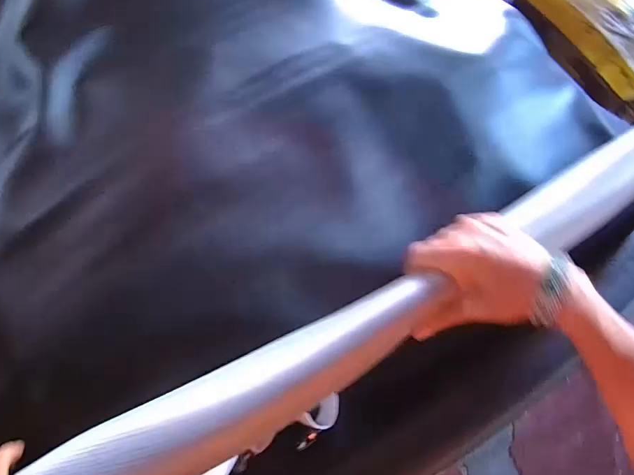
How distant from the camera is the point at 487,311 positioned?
1.096 ft

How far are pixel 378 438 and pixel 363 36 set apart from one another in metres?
0.463

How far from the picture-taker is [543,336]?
1.318 ft

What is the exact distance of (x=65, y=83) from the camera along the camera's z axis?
0.469 metres

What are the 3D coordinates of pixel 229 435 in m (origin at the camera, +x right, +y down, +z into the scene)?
(-0.067, 0.152, 0.302)

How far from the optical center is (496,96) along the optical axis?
0.502 metres

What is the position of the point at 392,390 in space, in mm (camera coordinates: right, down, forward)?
(79, 156, 418)

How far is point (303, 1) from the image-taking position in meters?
0.539

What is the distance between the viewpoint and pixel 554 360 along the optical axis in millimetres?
390

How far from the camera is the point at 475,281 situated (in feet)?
1.089

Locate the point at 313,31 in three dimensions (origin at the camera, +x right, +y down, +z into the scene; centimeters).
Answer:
(-0.1, -26.0, 49.7)

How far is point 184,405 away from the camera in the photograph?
0.303 m

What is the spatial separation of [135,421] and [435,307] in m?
0.271

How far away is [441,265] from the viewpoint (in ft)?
1.150
